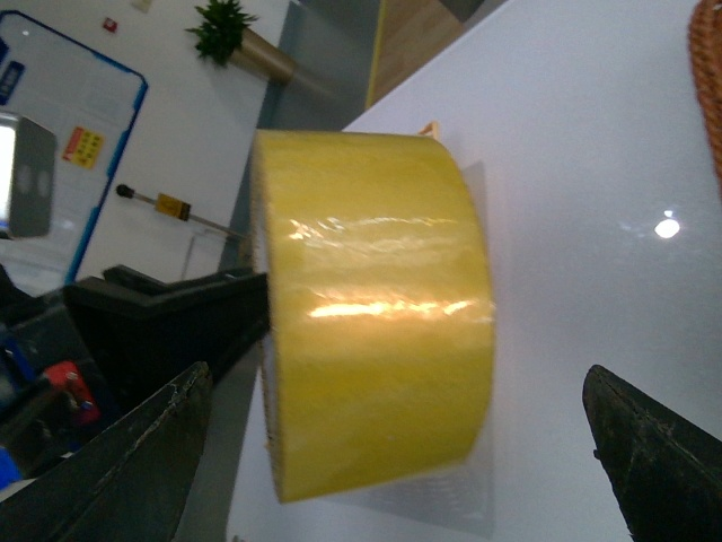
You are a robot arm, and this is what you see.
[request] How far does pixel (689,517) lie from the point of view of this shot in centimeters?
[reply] approximately 7.1 cm
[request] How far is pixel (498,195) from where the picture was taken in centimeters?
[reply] approximately 51.0 cm
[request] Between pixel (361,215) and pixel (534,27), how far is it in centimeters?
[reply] approximately 57.1 cm
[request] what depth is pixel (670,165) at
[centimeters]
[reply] approximately 36.2 cm
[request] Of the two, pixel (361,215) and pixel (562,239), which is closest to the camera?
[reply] pixel (361,215)
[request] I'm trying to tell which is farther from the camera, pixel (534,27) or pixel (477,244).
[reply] pixel (534,27)
